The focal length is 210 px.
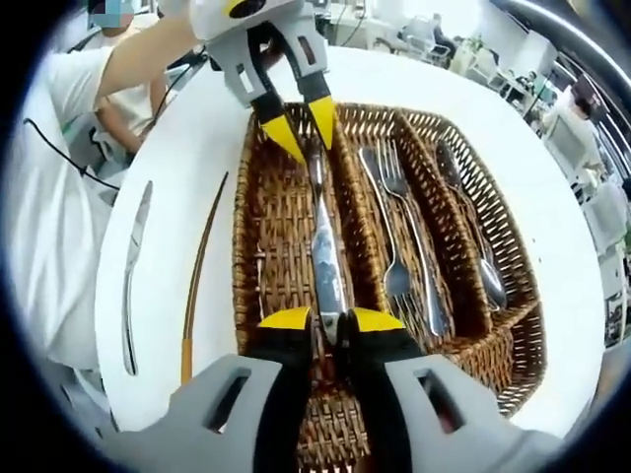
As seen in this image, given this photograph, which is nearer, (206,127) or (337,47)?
(206,127)

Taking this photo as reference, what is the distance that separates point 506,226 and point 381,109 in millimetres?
188

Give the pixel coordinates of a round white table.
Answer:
(578, 326)

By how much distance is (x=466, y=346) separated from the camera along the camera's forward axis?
0.332 feet

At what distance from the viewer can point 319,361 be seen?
12.1 centimetres

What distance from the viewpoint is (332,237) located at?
0.540 feet

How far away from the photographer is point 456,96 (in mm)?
410

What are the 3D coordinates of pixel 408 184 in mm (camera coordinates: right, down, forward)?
(84, -37, 205)

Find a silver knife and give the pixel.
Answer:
[128, 304]

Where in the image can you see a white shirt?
[49, 207]

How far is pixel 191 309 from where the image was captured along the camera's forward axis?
0.440ft

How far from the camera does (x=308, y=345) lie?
0.246 ft

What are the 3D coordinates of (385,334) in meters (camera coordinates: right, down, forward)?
(0.025, 0.050, 0.079)

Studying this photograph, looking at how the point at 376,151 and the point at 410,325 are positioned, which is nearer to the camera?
the point at 410,325

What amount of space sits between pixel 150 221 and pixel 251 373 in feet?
0.681

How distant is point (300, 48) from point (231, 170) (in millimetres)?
146

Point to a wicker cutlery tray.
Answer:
[525,288]

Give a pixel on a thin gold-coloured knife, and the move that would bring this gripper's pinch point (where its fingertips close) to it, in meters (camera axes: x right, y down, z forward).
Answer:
(191, 302), offset (-0.124, 0.013, 0.010)

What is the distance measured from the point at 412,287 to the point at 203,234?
189 millimetres

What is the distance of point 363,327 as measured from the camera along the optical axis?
8.6cm

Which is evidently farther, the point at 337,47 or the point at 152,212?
the point at 337,47

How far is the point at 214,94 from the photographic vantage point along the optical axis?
29.4cm
